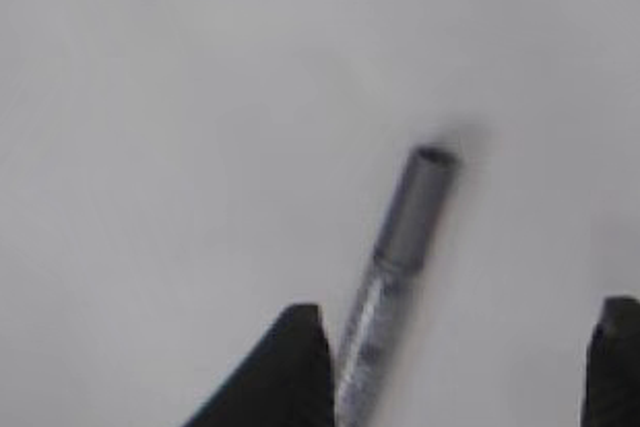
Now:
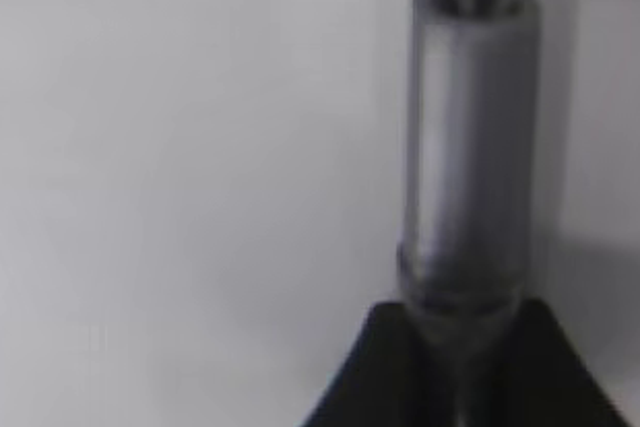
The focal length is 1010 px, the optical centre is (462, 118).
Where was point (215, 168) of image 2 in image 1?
[281, 163]
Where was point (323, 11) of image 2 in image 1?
[340, 98]
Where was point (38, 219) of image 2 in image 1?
[193, 181]
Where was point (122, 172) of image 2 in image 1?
[239, 161]
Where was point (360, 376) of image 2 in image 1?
on the gripper
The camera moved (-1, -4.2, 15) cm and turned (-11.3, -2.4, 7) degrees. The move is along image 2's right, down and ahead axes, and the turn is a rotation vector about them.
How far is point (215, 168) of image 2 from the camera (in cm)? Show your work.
Match in image 1: (281, 163)
Lens distortion: small
With the camera's turn undone = (281, 163) rotated by (11.3, 2.4, -7) degrees = (318, -17)
Parallax in y = -17 - 168 = -185 px
Pixels from centre = -17 - 118 = -135 px
Depth = (focal length × move down - pixels from centre × move ahead) / parallax = (1010 × (-4.2) - (-135) × 15) / (-185) = (-4242 - (-2025)) / (-185) = -2217 / (-185) = 12.0 cm
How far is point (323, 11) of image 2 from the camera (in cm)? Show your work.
Match in image 1: (340, 98)
Lens distortion: small
With the camera's turn undone = (340, 98) rotated by (11.3, 2.4, -7) degrees = (367, -91)
Parallax in y = -91 - 11 = -102 px
Pixels from centre = -91 - 118 = -209 px
Depth = (focal length × move down - pixels from centre × move ahead) / parallax = (1010 × (-4.2) - (-209) × 15) / (-102) = (-4242 - (-3135)) / (-102) = -1107 / (-102) = 10.9 cm
